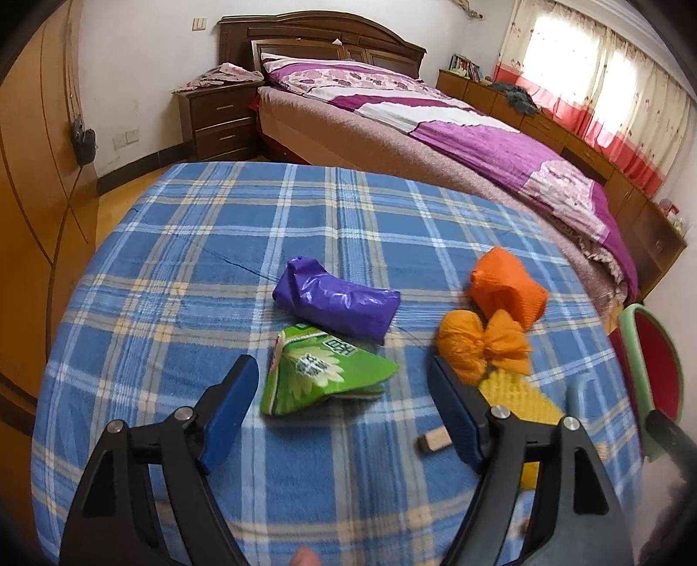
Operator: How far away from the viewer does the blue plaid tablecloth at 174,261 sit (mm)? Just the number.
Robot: 183
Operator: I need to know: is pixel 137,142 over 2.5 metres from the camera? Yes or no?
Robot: no
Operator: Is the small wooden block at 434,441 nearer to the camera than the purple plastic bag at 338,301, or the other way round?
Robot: small wooden block
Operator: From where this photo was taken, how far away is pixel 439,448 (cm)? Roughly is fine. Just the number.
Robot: 12
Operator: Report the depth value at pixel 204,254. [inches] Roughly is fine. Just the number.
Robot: 8
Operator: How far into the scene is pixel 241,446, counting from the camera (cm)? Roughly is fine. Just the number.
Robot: 11
